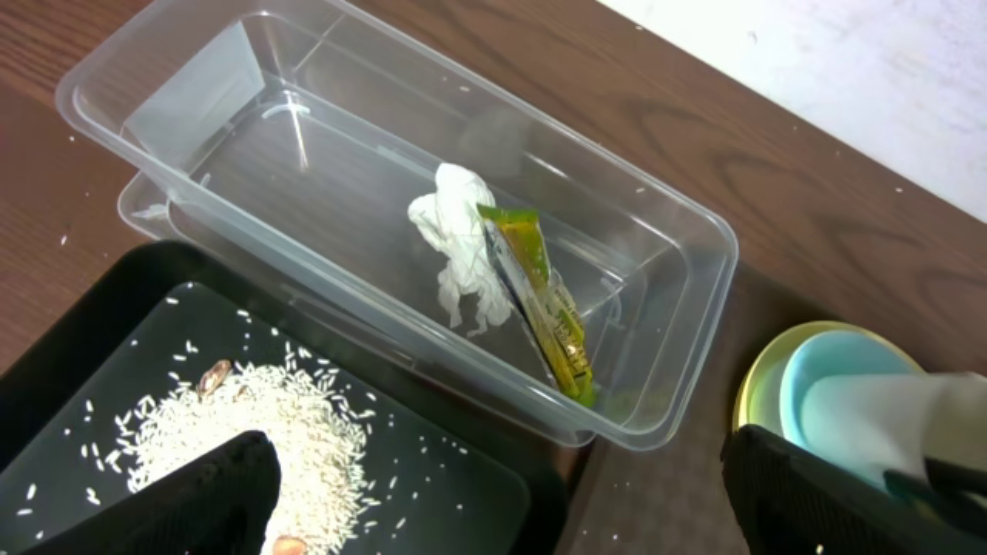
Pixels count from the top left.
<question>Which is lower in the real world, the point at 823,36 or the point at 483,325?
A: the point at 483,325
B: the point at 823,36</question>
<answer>A: the point at 483,325</answer>
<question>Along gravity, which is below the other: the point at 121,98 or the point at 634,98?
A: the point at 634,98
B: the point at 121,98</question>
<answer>A: the point at 634,98</answer>
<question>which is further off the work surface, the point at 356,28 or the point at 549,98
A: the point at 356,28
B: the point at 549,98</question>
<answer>A: the point at 356,28</answer>
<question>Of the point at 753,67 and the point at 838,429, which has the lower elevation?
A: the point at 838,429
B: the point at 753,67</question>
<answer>B: the point at 753,67</answer>
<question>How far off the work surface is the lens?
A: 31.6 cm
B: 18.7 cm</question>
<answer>A: 31.6 cm</answer>
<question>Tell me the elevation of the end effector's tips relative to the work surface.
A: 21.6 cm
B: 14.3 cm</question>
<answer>A: 21.6 cm</answer>
